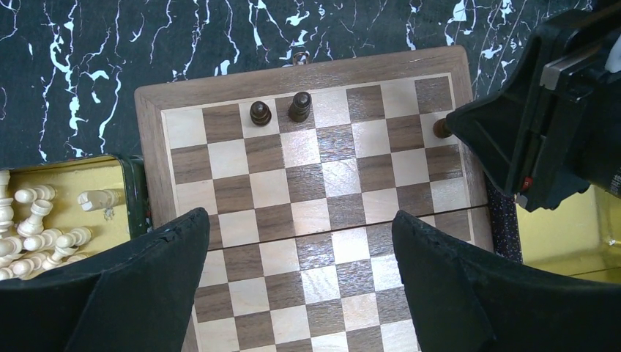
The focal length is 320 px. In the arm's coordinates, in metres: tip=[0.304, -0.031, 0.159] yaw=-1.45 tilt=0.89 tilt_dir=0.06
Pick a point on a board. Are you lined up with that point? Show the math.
Board: pixel (302, 186)
Going straight down, the gripper lands at: (291, 202)
Gap right in the picture ≈ 0.010 m
Gap up in the picture ≈ 0.013 m
Picture right, in the arm's axes = (cos(yaw), sin(yaw)) = (cos(-1.45), sin(-1.45)) = (0.121, -0.993)
Picture up, in the arm's axes = (-sin(yaw), cos(yaw)) = (0.993, 0.121)
Move = gap right × picture right + gap up × picture up = 0.010 × (0.121, -0.993) + 0.013 × (0.993, 0.121) = (0.014, -0.008) m
Goal = tip + move = (0.304, -0.031) + (0.014, -0.008) = (0.318, -0.039) m
Distance to move = √(0.014² + (-0.008)²) = 0.016 m
Lined up (within 0.02 m)? 0.016 < 0.02, so yes
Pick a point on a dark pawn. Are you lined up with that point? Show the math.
Dark pawn: pixel (300, 104)
Going straight down, the gripper lands at: (291, 202)
Gap right in the picture ≈ 0.005 m
Gap up in the picture ≈ 0.071 m
Picture right, in the arm's axes = (cos(yaw), sin(yaw)) = (cos(-1.45), sin(-1.45)) = (0.121, -0.993)
Picture up, in the arm's axes = (-sin(yaw), cos(yaw)) = (0.993, 0.121)
Move = gap right × picture right + gap up × picture up = 0.005 × (0.121, -0.993) + 0.071 × (0.993, 0.121) = (0.071, 0.004) m
Goal = tip + move = (0.304, -0.031) + (0.071, 0.004) = (0.375, -0.027) m
Distance to move = √(0.071² + 0.004²) = 0.071 m
Lined up (within 0.02 m)? 0.071 ≥ 0.02, so no
